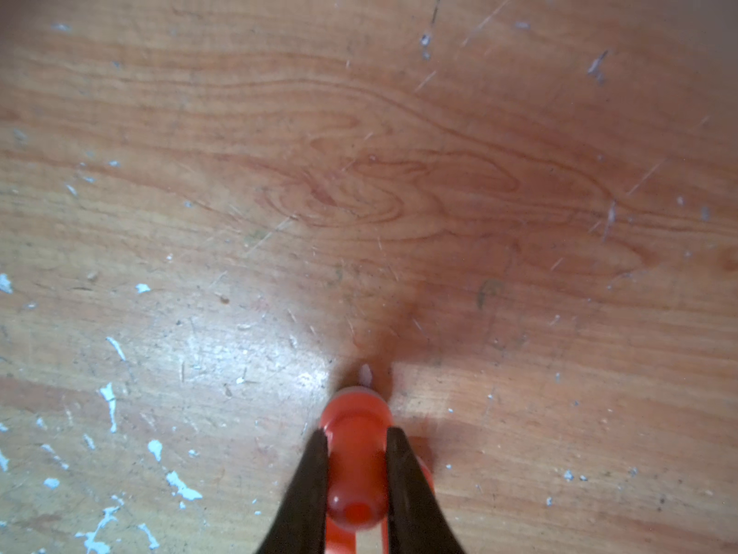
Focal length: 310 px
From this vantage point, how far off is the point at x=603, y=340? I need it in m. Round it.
The depth is 0.12 m.
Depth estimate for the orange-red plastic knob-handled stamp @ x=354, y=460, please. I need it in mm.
The depth is 84 mm.
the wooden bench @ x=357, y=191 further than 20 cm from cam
No
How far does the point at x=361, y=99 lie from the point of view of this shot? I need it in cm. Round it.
About 9 cm from the camera.
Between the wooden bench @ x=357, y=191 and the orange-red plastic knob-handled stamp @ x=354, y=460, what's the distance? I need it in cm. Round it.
Around 7 cm.
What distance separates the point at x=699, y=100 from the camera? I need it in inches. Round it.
4 in, roughly.
